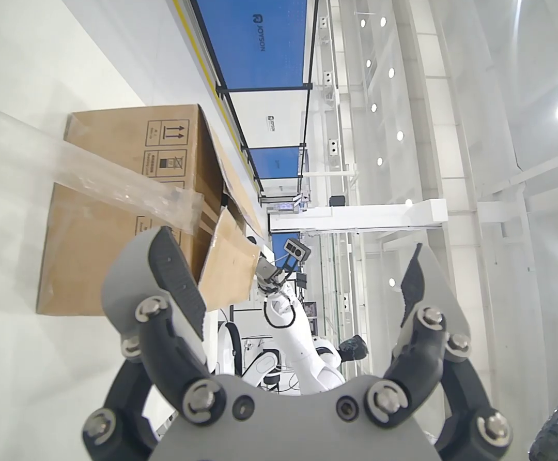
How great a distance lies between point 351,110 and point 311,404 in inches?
311.02

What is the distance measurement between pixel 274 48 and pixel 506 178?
4.392 m

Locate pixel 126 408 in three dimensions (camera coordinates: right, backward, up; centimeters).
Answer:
(-4.4, -6.9, -5.1)

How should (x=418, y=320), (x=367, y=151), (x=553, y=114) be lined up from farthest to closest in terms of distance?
1. (x=367, y=151)
2. (x=553, y=114)
3. (x=418, y=320)

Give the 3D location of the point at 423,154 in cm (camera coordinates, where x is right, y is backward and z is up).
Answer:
(324.1, -531.6, 171.3)

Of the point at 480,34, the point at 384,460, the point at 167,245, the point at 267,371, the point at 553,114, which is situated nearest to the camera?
the point at 384,460

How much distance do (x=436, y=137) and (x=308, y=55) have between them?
3.601m

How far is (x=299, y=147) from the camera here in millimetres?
4501

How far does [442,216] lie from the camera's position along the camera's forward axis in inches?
185.05

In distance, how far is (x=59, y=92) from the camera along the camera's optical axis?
0.945 feet

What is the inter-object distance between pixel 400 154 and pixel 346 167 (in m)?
1.555

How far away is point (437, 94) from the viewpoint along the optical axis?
191.50 inches

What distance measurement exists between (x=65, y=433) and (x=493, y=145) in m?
5.974

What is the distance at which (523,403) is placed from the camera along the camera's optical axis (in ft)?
11.392

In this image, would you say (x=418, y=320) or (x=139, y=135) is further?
(x=139, y=135)

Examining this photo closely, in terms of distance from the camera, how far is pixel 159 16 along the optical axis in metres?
1.725

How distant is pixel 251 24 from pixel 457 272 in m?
5.184

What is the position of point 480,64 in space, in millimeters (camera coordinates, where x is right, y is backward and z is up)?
(3762, -4154, 3120)

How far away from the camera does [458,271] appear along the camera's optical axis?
4.543 metres

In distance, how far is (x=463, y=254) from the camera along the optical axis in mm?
4573

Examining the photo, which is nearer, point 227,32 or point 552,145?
point 227,32

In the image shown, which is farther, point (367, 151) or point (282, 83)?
point (367, 151)

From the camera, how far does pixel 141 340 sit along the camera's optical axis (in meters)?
0.073
